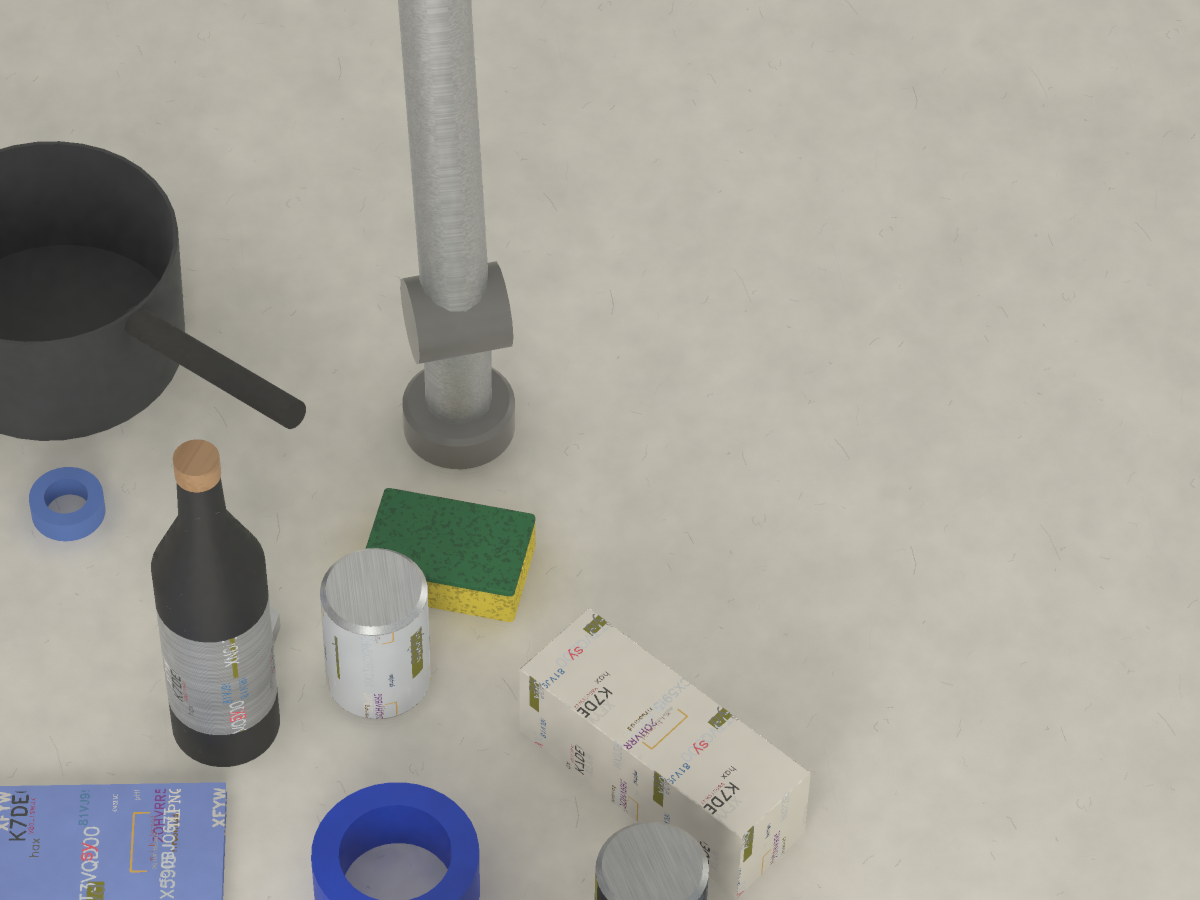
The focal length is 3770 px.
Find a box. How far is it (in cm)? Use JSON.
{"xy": [663, 749], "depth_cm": 255.0}
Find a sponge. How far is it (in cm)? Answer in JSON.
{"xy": [459, 550], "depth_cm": 269.9}
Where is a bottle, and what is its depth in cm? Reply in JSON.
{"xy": [214, 621], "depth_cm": 249.1}
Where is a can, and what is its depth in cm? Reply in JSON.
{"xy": [376, 633], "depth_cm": 256.9}
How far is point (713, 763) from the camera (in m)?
2.54
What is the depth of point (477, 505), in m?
2.73
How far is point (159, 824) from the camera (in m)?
2.58
